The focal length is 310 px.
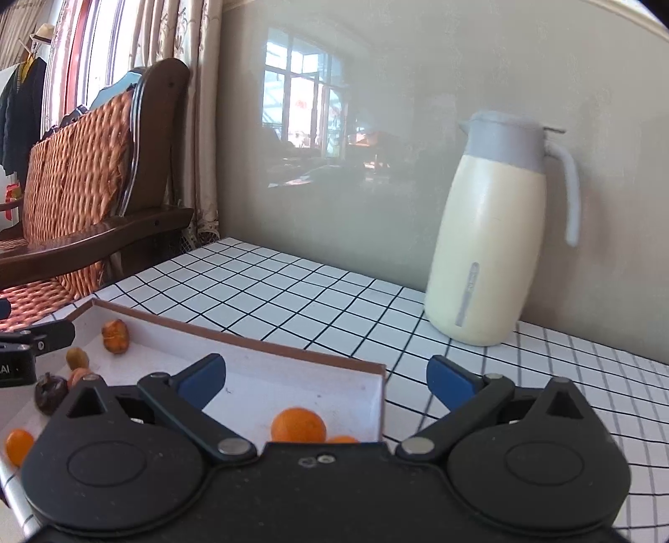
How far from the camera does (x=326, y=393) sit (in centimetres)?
25.7

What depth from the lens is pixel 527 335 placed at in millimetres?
366

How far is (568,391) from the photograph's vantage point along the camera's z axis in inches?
2.69

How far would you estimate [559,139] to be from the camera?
315 millimetres

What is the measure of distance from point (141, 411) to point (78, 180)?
859 millimetres

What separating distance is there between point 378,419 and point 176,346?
7.97 inches

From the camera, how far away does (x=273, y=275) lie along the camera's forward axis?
1.602 ft

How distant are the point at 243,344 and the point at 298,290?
7.62 inches

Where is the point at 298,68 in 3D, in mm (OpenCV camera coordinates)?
(-51, -391, 466)

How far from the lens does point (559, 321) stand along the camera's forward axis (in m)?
0.40

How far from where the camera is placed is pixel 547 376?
0.29 metres

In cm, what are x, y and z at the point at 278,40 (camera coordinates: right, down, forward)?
(-9.4, -46.8, 45.9)

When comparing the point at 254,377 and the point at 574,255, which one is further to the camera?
the point at 574,255

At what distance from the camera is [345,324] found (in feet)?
1.25

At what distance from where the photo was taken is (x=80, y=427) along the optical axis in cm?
5.0

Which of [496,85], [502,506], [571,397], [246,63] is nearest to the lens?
[502,506]

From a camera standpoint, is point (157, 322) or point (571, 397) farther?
point (157, 322)

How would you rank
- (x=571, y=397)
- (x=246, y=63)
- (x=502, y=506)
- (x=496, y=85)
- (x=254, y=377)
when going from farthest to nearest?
(x=246, y=63) > (x=496, y=85) > (x=254, y=377) > (x=571, y=397) > (x=502, y=506)

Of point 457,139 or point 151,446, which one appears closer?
point 151,446

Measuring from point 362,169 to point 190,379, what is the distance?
0.46 meters

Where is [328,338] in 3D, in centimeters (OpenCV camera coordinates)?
(0.1, 6.1, 35.2)

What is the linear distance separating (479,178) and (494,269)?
0.10m

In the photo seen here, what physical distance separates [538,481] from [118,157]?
71.0cm
